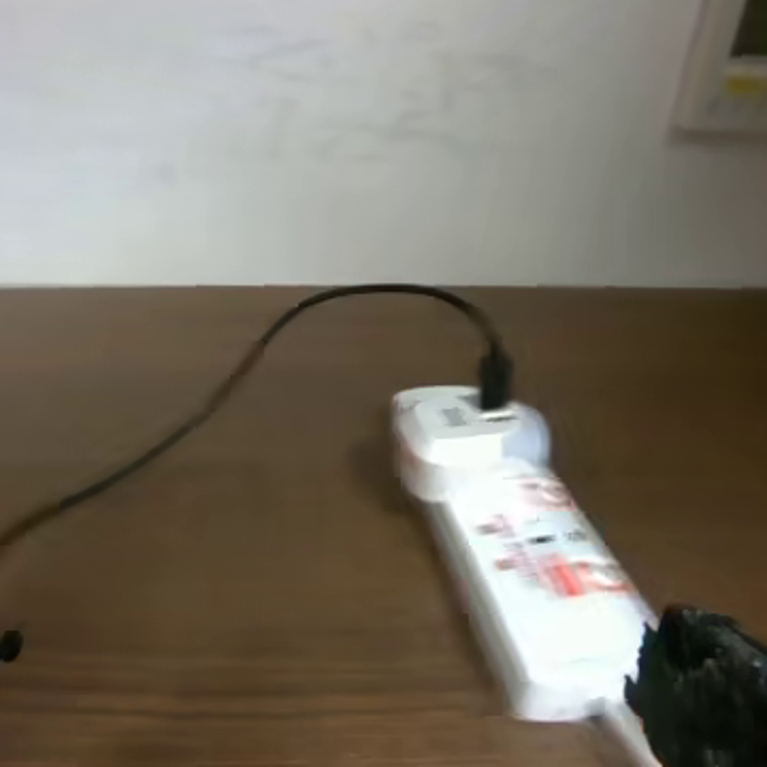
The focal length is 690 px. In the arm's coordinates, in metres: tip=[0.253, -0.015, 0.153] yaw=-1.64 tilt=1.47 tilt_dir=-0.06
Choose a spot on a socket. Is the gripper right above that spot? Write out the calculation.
Socket: pixel (525, 542)
Where the gripper would land: below the image
Gap right in the image ~ 0.088 m
Gap up in the image ~ 0.168 m
Image right, in the arm's axes = (cos(yaw), sin(yaw)) = (cos(-1.64), sin(-1.64)) = (-0.069, -0.998)
Image up, in the arm's axes = (-sin(yaw), cos(yaw)) = (0.998, -0.069)
Move = gap right * image right + gap up * image up = 0.088 * (-0.069, -0.998) + 0.168 * (0.998, -0.069) = (0.162, -0.099) m
Goal = tip + move = (0.253, -0.015) + (0.162, -0.099) = (0.415, -0.114) m
Distance to move = sqrt(0.162**2 + (-0.099)**2) = 0.190 m
Lined up (within 0.02 m)? 0.190 >= 0.02, so no
